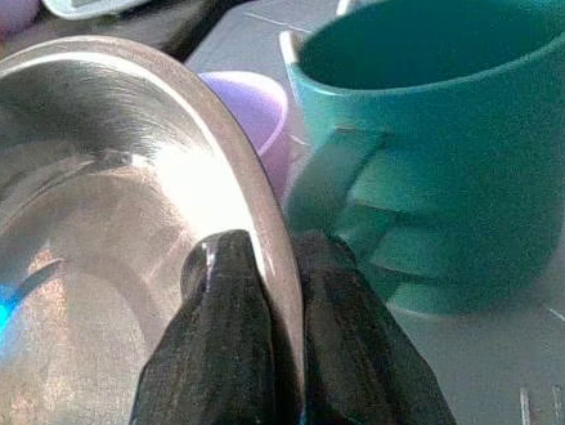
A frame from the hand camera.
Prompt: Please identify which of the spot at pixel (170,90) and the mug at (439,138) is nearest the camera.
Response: The spot at pixel (170,90).

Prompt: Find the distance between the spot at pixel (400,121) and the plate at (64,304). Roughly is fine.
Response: 10 cm.

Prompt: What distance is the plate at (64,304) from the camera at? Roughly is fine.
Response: 14 cm.

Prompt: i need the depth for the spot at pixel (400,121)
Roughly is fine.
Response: 13 cm.

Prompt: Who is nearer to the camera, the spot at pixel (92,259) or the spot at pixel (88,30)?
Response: The spot at pixel (92,259).

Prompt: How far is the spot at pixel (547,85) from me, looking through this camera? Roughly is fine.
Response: 13 cm.

